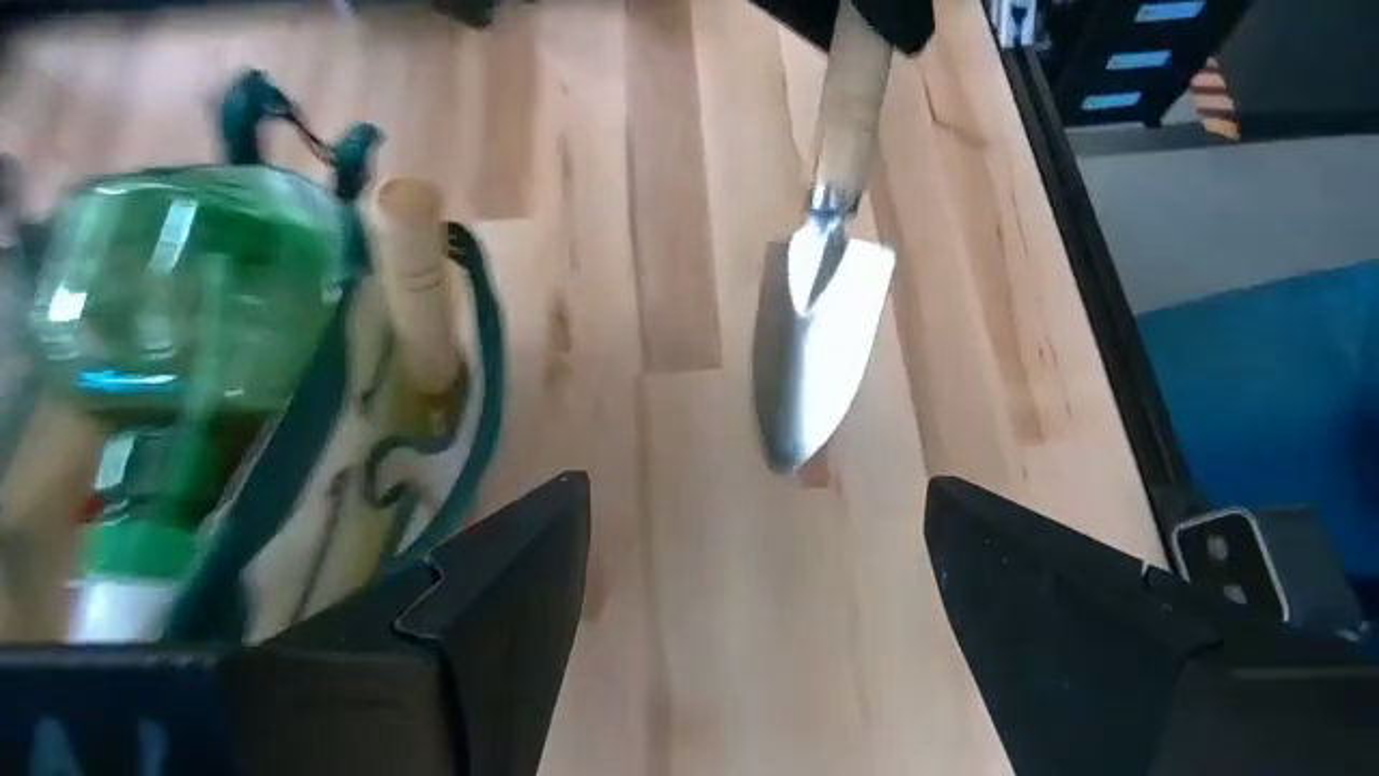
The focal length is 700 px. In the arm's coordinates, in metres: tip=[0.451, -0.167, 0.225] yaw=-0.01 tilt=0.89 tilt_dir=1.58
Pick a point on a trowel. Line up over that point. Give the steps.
Trowel: at (824, 324)
Where the gripper would land: (733, 699)
Offset right in the picture: about 0.025 m
Offset up in the picture: about 0.079 m
Picture right, in the arm's axes = (cos(yaw), sin(yaw)) = (cos(-0.01), sin(-0.01)) = (1.000, -0.010)
Picture up, in the arm's axes = (-sin(yaw), cos(yaw)) = (0.010, 1.000)
Move = offset right * picture right + offset up * picture up = 0.025 * (1.000, -0.010) + 0.079 * (0.010, 1.000) = (0.026, 0.079) m
Target = tip + move = (0.451, -0.167) + (0.026, 0.079) = (0.477, -0.088) m
Length of the move = sqrt(0.026^2 + 0.079^2) = 0.083 m
Lined up to begin with (within 0.02 m)? 0.083 >= 0.02, so no
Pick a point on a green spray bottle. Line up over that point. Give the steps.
Green spray bottle: at (151, 348)
Where the gripper would land: (733, 699)
Offset right in the picture: about -0.166 m
Offset up in the picture: about 0.072 m
Picture right, in the arm's axes = (cos(yaw), sin(yaw)) = (cos(-0.01), sin(-0.01)) = (1.000, -0.010)
Picture up, in the arm's axes = (-sin(yaw), cos(yaw)) = (0.010, 1.000)
Move = offset right * picture right + offset up * picture up = -0.166 * (1.000, -0.010) + 0.072 * (0.010, 1.000) = (-0.165, 0.074) m
Target = tip + move = (0.451, -0.167) + (-0.165, 0.074) = (0.286, -0.093) m
Length of the move = sqrt((-0.165)^2 + 0.074^2) = 0.181 m
Lined up to begin with (within 0.02 m)? 0.181 >= 0.02, so no
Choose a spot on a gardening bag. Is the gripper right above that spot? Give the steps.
Gardening bag: at (391, 455)
Where the gripper would land: (733, 699)
Offset right in the picture: about -0.110 m
Offset up in the picture: about 0.057 m
Picture right, in the arm's axes = (cos(yaw), sin(yaw)) = (cos(-0.01), sin(-0.01)) = (1.000, -0.010)
Picture up, in the arm's axes = (-sin(yaw), cos(yaw)) = (0.010, 1.000)
Move = offset right * picture right + offset up * picture up = -0.110 * (1.000, -0.010) + 0.057 * (0.010, 1.000) = (-0.109, 0.058) m
Target = tip + move = (0.451, -0.167) + (-0.109, 0.058) = (0.342, -0.109) m
Length of the move = sqrt((-0.109)^2 + 0.058^2) = 0.123 m
Lined up (within 0.02 m)? 0.123 >= 0.02, so no
